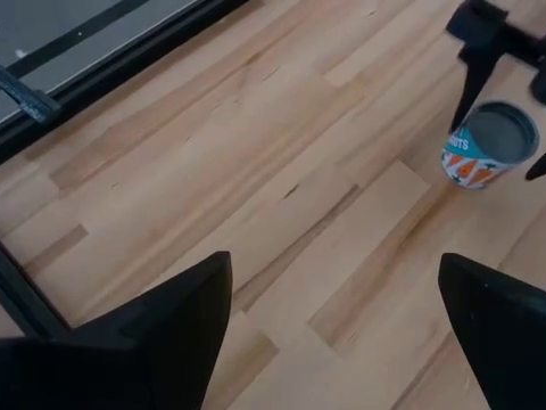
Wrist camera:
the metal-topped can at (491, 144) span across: 2.4 inches.
